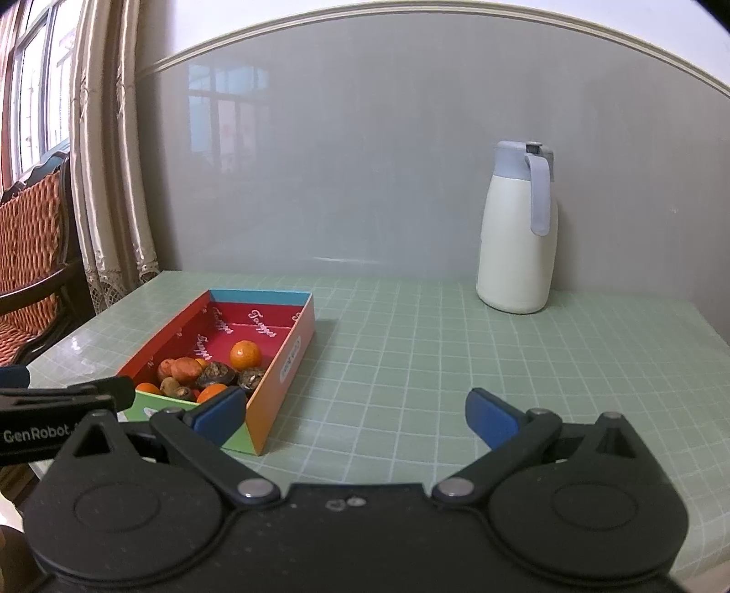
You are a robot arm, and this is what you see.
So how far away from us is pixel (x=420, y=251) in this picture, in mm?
615 millimeters

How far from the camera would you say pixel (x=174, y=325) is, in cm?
39.0 centimeters

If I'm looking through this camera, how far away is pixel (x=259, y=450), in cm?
27.5 centimeters

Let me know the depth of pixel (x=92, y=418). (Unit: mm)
69 millimeters

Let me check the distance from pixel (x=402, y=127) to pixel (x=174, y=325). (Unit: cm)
48.0 centimeters

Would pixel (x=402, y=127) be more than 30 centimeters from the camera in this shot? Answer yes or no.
Yes

